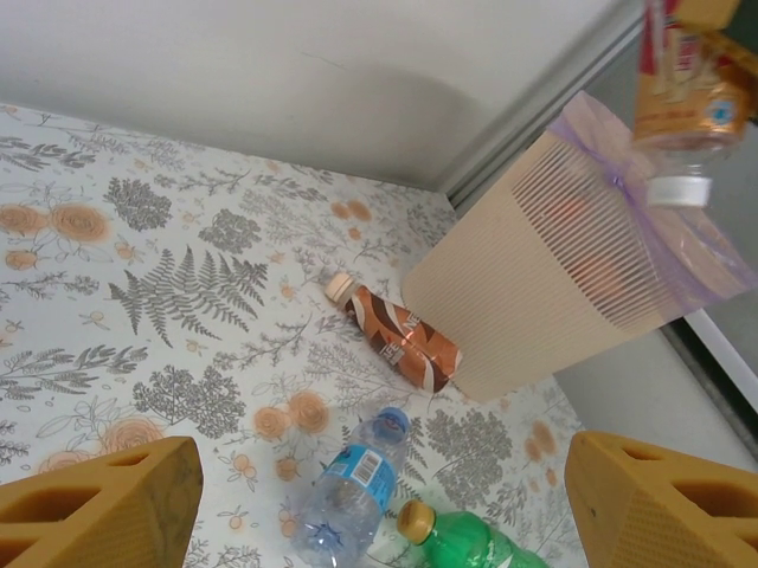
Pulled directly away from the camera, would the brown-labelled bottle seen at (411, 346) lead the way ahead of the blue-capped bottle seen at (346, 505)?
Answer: yes
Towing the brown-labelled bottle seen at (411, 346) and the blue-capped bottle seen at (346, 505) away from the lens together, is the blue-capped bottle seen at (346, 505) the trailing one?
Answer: yes
